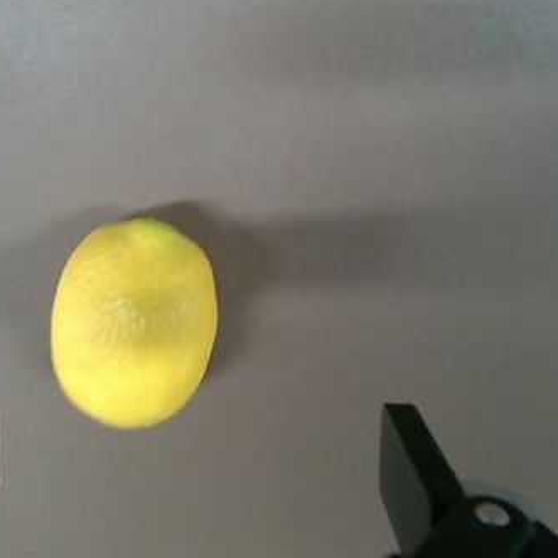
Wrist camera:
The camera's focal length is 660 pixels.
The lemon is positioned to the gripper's left.
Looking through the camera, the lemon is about 22.6 cm away.
